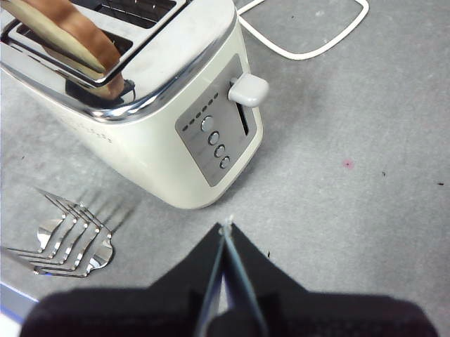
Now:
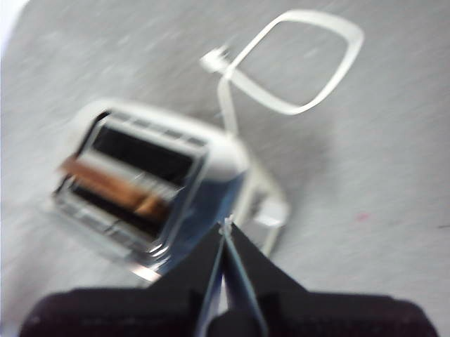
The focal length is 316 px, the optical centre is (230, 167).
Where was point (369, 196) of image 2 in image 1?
[359, 144]
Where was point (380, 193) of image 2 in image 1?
[372, 142]
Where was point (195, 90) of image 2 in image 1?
hidden
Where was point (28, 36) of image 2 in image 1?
out of view
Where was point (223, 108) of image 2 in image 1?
hidden
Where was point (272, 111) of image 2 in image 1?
[269, 57]
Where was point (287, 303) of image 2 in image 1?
on the gripper
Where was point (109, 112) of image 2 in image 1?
out of view
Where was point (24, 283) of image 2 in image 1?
out of view
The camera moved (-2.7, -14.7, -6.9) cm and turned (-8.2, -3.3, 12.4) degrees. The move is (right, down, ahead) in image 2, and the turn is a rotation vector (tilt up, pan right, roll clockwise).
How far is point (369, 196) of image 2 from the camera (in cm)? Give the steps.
Match in image 1: (359, 144)
Lens distortion: small
Corrected for the turn = (359, 144) rotated by (8.2, 3.3, -12.4) degrees = (371, 66)
Parallax in y = 66 - 196 = -130 px
Pixels from centre = 66 - 167 = -101 px
Depth = (focal length * move down - pixels from centre * move ahead) / parallax = (316 * (-14.7) - (-101) * (-6.9)) / (-130) = (-4645.2 - 696.9) / (-130) = -5342.1 / (-130) = 41.1 cm
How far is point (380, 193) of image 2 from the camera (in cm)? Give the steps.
Match in image 1: (372, 142)
Lens distortion: small
Corrected for the turn = (372, 142) rotated by (8.2, 3.3, -12.4) degrees = (385, 61)
Parallax in y = 61 - 193 = -132 px
Pixels from centre = 61 - 167 = -106 px
Depth = (focal length * move down - pixels from centre * move ahead) / parallax = (316 * (-14.7) - (-106) * (-6.9)) / (-132) = (-4645.2 - 731.4) / (-132) = -5376.6 / (-132) = 40.7 cm
